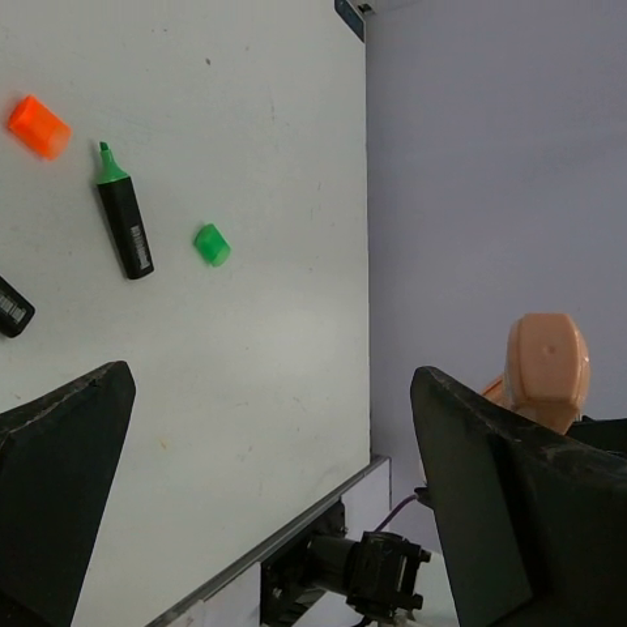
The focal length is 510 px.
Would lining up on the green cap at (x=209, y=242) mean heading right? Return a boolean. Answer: false
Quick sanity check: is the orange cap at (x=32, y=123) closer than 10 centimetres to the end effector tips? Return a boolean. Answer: false
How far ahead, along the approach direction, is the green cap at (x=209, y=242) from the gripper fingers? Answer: 260 millimetres from the fingertips.
